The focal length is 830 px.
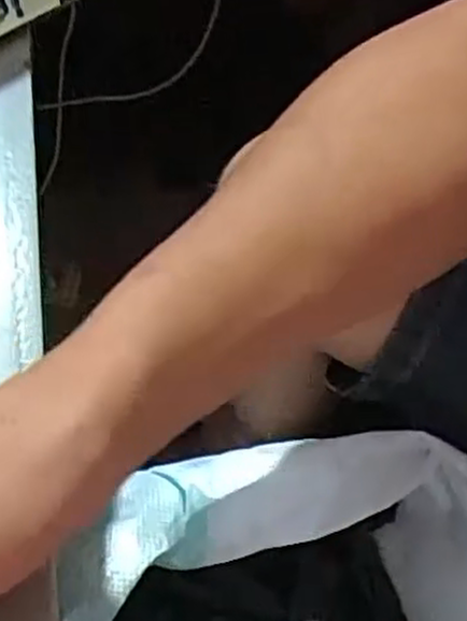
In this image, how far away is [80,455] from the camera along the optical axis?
23.9 centimetres

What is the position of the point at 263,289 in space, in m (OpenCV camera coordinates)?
(0.010, -0.007, 0.289)

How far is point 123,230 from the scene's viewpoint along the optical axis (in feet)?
3.010

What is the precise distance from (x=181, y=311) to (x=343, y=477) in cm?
20.3

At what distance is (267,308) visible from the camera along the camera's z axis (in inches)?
11.47

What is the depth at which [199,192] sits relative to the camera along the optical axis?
2.926 feet

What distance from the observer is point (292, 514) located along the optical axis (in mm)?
443

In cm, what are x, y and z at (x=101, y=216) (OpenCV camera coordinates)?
(-14.2, -10.0, 89.4)

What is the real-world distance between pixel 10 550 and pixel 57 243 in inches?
28.51

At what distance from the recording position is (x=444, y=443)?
436mm

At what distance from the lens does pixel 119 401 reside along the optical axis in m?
0.252

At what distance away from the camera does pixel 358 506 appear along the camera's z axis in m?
0.451

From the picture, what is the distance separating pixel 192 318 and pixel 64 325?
28.99 inches

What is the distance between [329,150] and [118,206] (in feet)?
1.922

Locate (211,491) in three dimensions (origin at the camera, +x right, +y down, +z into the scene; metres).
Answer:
(-0.011, 0.091, 0.410)

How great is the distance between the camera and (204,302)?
0.276 meters
